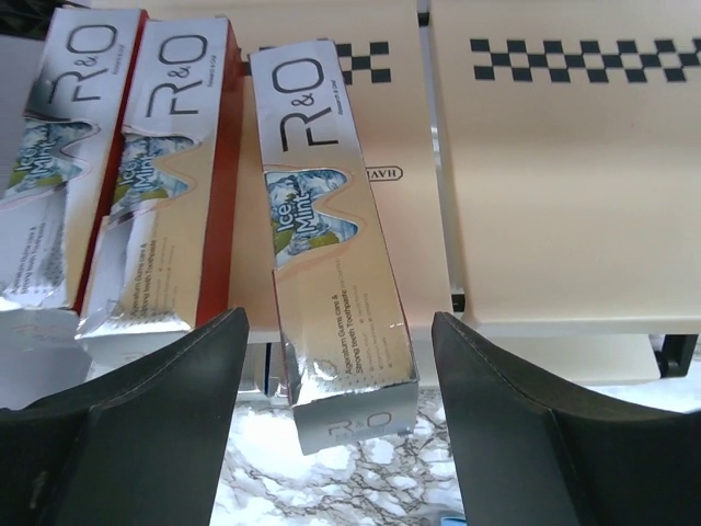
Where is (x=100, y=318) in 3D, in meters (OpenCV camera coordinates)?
(-0.098, 0.019, 0.164)

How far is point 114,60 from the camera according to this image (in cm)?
22.3

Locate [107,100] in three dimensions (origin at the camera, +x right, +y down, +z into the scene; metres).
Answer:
(-0.123, -0.084, 0.212)

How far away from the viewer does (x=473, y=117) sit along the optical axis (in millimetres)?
256

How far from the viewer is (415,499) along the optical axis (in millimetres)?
381

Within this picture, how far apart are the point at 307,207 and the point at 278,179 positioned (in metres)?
0.020

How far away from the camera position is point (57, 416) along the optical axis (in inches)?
2.53

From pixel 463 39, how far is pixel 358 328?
225 mm

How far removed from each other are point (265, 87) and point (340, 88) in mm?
37

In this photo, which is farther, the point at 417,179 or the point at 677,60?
the point at 677,60

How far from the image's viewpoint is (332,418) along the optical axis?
0.158 m

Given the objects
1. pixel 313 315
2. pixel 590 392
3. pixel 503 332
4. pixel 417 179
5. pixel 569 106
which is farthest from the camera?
pixel 569 106

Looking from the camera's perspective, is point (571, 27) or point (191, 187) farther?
point (571, 27)

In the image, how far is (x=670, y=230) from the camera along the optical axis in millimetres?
224

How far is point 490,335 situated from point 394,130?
128 mm

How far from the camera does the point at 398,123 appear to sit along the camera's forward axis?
254mm

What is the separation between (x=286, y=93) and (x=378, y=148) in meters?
0.062

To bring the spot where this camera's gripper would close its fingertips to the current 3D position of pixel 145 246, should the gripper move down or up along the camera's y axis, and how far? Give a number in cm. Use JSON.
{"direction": "up", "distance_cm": 2.8}

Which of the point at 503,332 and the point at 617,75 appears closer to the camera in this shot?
the point at 503,332

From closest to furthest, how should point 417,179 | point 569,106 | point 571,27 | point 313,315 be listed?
1. point 313,315
2. point 417,179
3. point 569,106
4. point 571,27

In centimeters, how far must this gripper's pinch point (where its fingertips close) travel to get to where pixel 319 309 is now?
1.6

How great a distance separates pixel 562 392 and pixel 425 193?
0.169m

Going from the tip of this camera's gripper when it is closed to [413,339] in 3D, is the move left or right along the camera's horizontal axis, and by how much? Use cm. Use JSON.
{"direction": "right", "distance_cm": 3.6}

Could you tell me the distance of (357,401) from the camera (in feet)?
0.503

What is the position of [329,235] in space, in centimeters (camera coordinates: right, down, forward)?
(-1.0, -1.4, 17.8)

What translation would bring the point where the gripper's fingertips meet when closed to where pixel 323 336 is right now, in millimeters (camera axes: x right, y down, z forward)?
(-5, 7, 10)

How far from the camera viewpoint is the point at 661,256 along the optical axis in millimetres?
218
